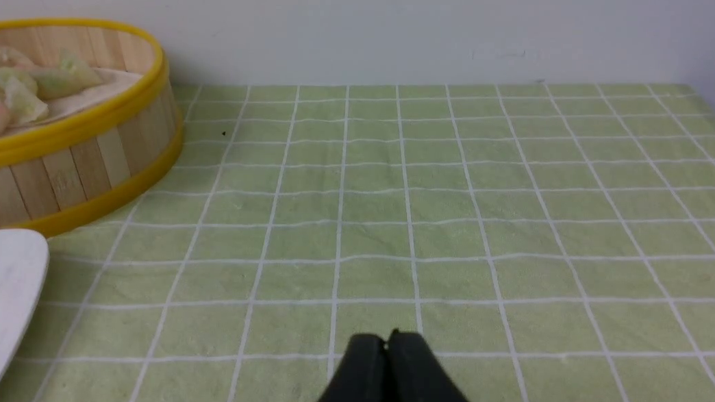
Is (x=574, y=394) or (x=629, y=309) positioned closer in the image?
(x=574, y=394)

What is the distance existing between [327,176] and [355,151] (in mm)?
45

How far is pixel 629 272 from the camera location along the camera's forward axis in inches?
14.72

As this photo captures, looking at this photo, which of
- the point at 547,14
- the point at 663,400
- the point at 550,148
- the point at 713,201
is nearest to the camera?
the point at 663,400

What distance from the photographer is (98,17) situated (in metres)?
0.59

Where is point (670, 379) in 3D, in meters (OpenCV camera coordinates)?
(0.156, 0.089, 0.306)

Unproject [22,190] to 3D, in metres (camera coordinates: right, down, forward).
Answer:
(-0.210, -0.007, 0.395)

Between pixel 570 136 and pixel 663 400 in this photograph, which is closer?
pixel 663 400

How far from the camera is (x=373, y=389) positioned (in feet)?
0.30

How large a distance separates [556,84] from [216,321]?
1.381 ft

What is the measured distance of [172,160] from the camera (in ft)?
1.62

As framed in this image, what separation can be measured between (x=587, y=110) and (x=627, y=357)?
301 mm

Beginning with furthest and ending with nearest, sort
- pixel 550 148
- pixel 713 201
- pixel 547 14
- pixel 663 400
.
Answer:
pixel 547 14, pixel 550 148, pixel 713 201, pixel 663 400

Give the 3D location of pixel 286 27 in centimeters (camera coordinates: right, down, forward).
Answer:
(-6.6, -16.3, 58.9)

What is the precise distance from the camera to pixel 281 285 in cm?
37.1

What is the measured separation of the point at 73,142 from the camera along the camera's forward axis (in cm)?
40.2

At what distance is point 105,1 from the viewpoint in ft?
1.91

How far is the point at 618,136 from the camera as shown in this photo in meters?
0.52

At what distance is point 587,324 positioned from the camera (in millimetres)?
339

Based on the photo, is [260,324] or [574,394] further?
[260,324]

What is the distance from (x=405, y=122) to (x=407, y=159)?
2.67 inches

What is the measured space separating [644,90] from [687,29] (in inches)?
2.48

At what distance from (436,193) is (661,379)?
0.20m
